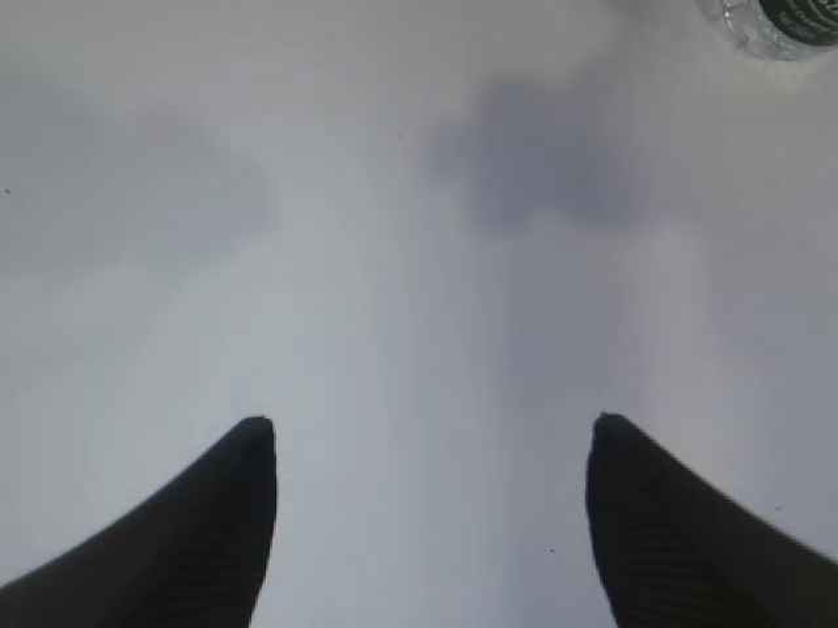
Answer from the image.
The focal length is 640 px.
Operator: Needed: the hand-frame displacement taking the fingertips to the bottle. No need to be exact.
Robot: 14 centimeters right, 8 centimeters up and 18 centimeters forward in the hand's frame.
